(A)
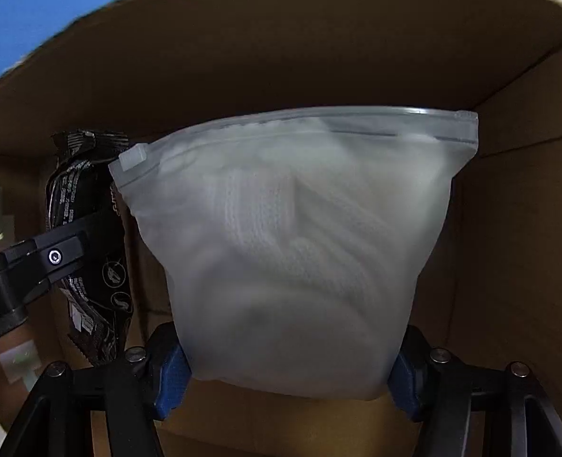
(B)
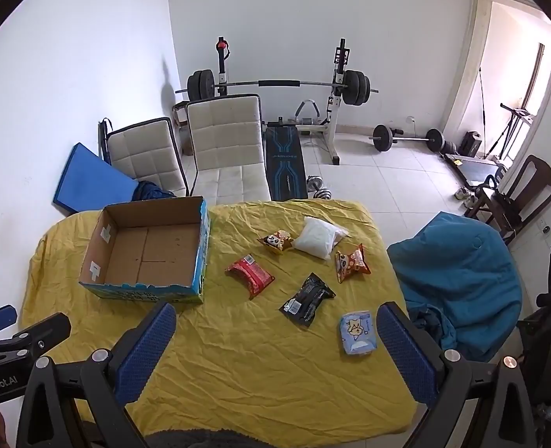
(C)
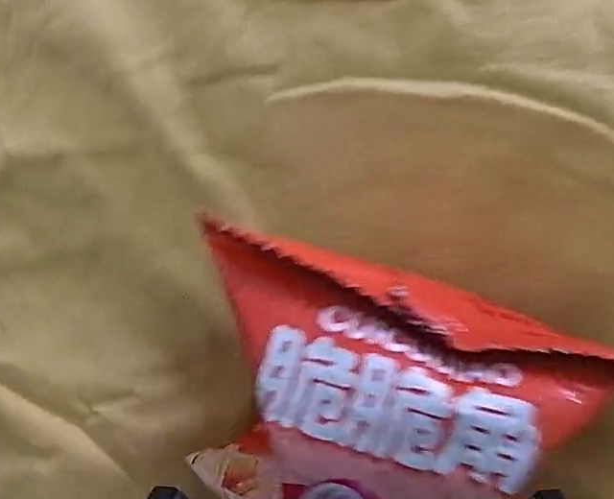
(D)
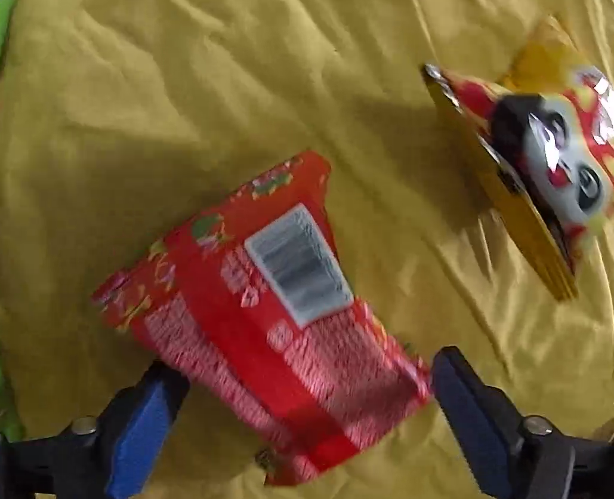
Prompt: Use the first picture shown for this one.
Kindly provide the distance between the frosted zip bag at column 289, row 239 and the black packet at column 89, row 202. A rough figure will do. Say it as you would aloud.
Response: Nine centimetres

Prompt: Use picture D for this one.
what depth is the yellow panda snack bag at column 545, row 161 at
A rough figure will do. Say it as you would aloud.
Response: Eight centimetres

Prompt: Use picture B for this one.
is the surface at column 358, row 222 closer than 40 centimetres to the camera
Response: No

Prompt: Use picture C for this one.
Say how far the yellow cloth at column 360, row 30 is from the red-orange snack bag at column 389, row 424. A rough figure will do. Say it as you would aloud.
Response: Eight centimetres

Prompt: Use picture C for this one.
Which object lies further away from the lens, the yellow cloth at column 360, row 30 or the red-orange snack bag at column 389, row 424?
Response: The yellow cloth

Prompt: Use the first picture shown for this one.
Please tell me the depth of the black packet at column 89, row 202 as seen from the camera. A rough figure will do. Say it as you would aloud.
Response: Eleven centimetres

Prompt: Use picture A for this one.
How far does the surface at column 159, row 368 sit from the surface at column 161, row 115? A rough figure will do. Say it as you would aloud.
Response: Twelve centimetres

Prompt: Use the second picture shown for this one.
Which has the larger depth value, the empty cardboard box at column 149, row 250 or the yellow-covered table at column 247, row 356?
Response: The empty cardboard box

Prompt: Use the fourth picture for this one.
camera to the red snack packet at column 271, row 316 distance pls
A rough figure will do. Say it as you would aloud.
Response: Nine centimetres

